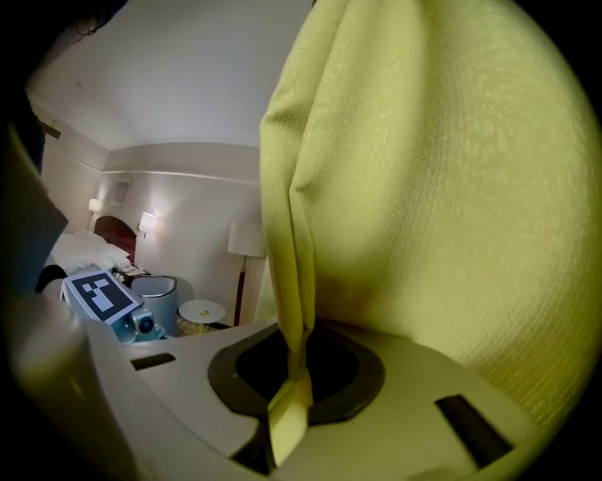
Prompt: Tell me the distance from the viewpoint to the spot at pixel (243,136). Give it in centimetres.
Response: about 175 centimetres

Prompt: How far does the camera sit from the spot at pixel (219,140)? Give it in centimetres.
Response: about 179 centimetres

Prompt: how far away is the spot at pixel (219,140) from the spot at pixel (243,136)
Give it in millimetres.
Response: about 438 millimetres

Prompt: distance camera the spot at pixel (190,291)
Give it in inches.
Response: about 62 inches

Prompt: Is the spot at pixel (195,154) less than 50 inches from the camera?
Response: nope

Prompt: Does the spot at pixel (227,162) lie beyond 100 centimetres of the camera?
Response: yep

